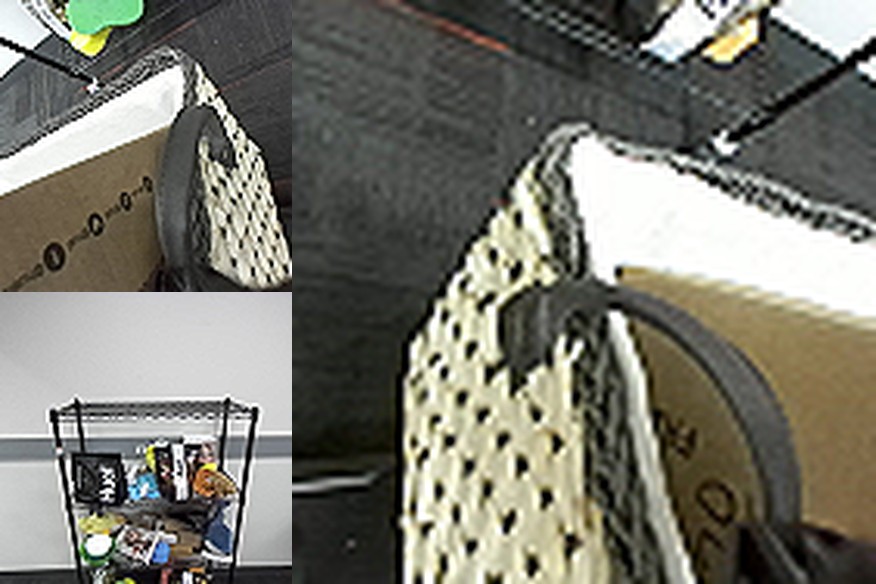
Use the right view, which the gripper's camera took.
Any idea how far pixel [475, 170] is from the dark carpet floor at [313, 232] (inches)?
10.3 in
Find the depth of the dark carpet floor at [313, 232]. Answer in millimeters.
822 mm
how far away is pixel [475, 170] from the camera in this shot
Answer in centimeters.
96.1 cm
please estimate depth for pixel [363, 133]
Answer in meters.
0.888 m
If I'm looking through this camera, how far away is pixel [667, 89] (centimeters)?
122.0 cm
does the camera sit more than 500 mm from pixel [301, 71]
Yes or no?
yes
